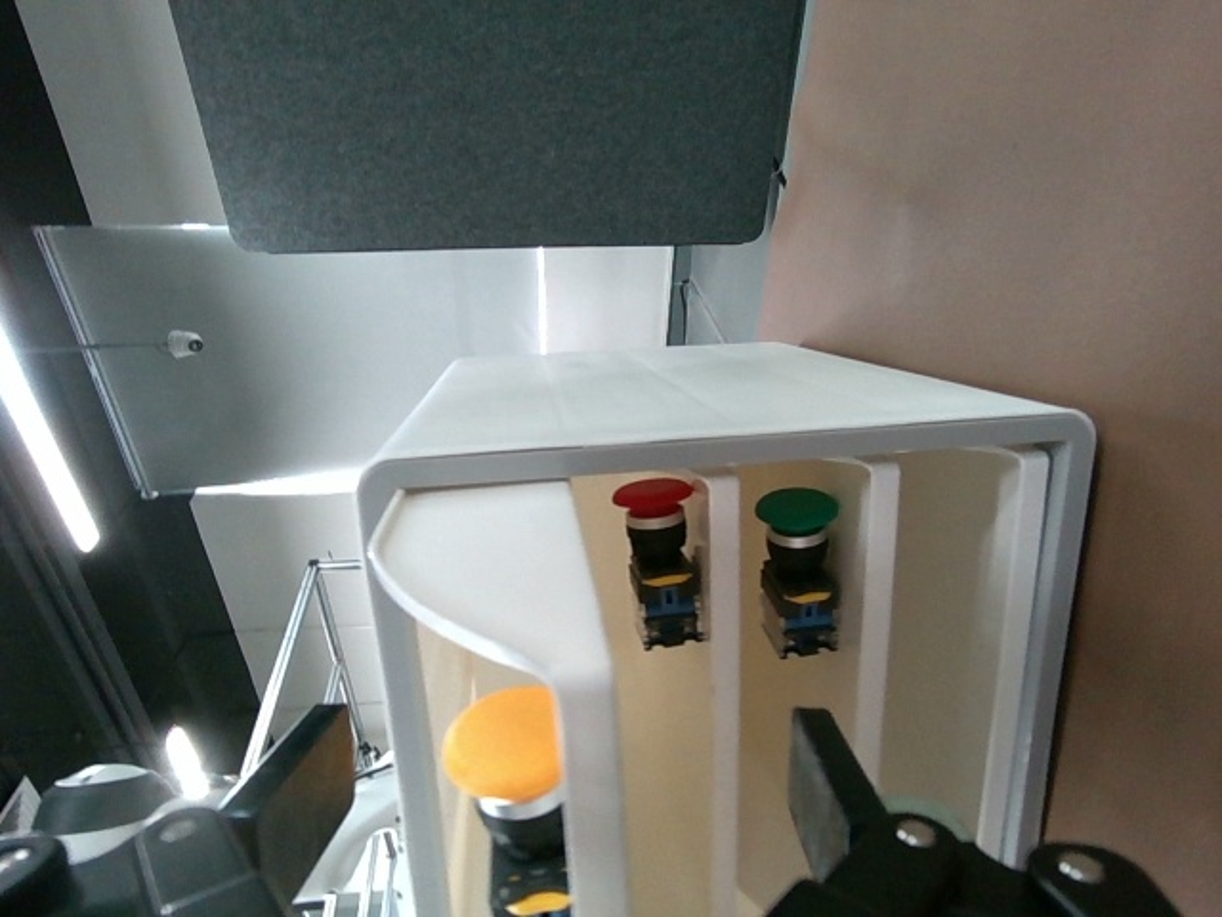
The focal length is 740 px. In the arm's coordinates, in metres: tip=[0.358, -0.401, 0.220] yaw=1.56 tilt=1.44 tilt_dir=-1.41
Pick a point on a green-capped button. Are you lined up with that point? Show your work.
Green-capped button: pixel (795, 511)
Where the gripper would land if it went straight down: right of the picture
Offset right in the picture ≈ -0.175 m
Offset up in the picture ≈ -0.009 m
Picture right, in the arm's axes = (cos(yaw), sin(yaw)) = (cos(1.56), sin(1.56)) = (0.011, 1.000)
Picture up, in the arm's axes = (-sin(yaw), cos(yaw)) = (-1.000, 0.011)
Move = offset right × picture right + offset up × picture up = -0.175 × (0.011, 1.000) + (-0.009) × (-1.000, 0.011) = (0.007, -0.175) m
Goal = tip + move = (0.358, -0.401) + (0.007, -0.175) = (0.365, -0.576) m
Distance to move = √(0.007² + (-0.175)²) = 0.175 m
Lined up (within 0.02 m)? 0.175 ≥ 0.02, so no
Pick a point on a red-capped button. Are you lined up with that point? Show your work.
Red-capped button: pixel (652, 497)
Where the gripper would land if it went straight down: right of the picture
Offset right in the picture ≈ -0.181 m
Offset up in the picture ≈ 0.000 m
Picture right, in the arm's axes = (cos(yaw), sin(yaw)) = (cos(1.56), sin(1.56)) = (0.011, 1.000)
Picture up, in the arm's axes = (-sin(yaw), cos(yaw)) = (-1.000, 0.011)
Move = offset right × picture right + offset up × picture up = -0.181 × (0.011, 1.000) + 0.000 × (-1.000, 0.011) = (-0.002, -0.181) m
Goal = tip + move = (0.358, -0.401) + (-0.002, -0.181) = (0.356, -0.582) m
Distance to move = √((-0.002)² + (-0.181)²) = 0.181 m
Lined up (within 0.02 m)? 0.181 ≥ 0.02, so no
